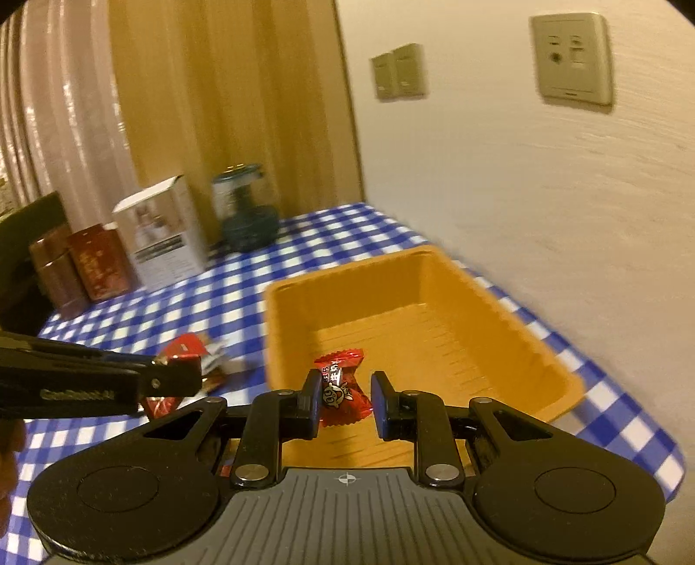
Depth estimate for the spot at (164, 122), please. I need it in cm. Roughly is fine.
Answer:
54 centimeters
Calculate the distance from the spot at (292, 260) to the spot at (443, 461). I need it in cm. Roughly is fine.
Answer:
54 centimeters
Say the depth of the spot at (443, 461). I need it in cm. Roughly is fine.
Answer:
6 centimeters
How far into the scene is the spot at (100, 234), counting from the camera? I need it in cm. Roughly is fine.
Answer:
51 centimeters
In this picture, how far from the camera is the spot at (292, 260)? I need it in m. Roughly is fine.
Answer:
0.57 meters
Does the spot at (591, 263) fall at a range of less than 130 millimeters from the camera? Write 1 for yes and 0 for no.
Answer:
0
